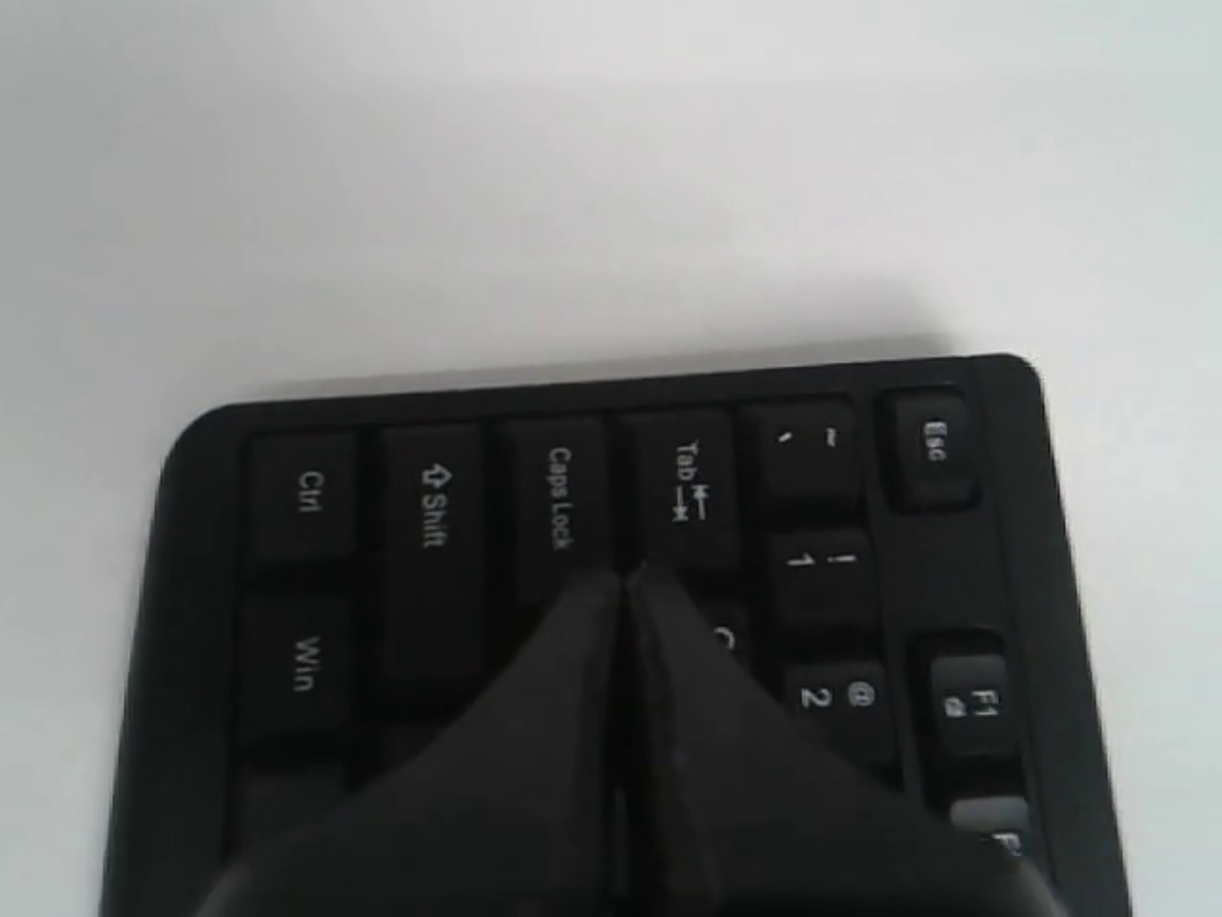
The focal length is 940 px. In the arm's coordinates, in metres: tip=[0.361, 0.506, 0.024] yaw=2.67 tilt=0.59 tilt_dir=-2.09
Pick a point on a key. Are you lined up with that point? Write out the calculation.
Key: pixel (302, 476)
Going straight down, the gripper lands at: (609, 674)
Offset right in the picture ≈ -0.048 m
Offset up in the picture ≈ 0.030 m
Picture right, in the arm's axes = (cos(yaw), sin(yaw)) = (cos(2.67), sin(2.67)) = (-0.891, 0.454)
Picture up, in the arm's axes = (-sin(yaw), cos(yaw)) = (-0.454, -0.891)
Move = offset right × picture right + offset up × picture up = -0.048 × (-0.891, 0.454) + 0.030 × (-0.454, -0.891) = (0.029, -0.049) m
Target = tip + move = (0.361, 0.506) + (0.029, -0.049) = (0.390, 0.457) m
Distance to move = √(0.029² + (-0.049)²) = 0.057 m
Lined up (within 0.02 m)? 0.057 ≥ 0.02, so no
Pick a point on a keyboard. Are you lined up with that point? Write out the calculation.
Keyboard: pixel (358, 554)
Going straight down, the gripper lands at: (609, 674)
Offset right in the picture ≈ -0.038 m
Offset up in the picture ≈ 0.018 m
Picture right, in the arm's axes = (cos(yaw), sin(yaw)) = (cos(2.67), sin(2.67)) = (-0.891, 0.454)
Picture up, in the arm's axes = (-sin(yaw), cos(yaw)) = (-0.454, -0.891)
Move = offset right × picture right + offset up × picture up = -0.038 × (-0.891, 0.454) + 0.018 × (-0.454, -0.891) = (0.026, -0.033) m
Target = tip + move = (0.361, 0.506) + (0.026, -0.033) = (0.387, 0.473) m
Distance to move = √(0.026² + (-0.033)²) = 0.042 m
Lined up (within 0.02 m)? 0.042 ≥ 0.02, so no
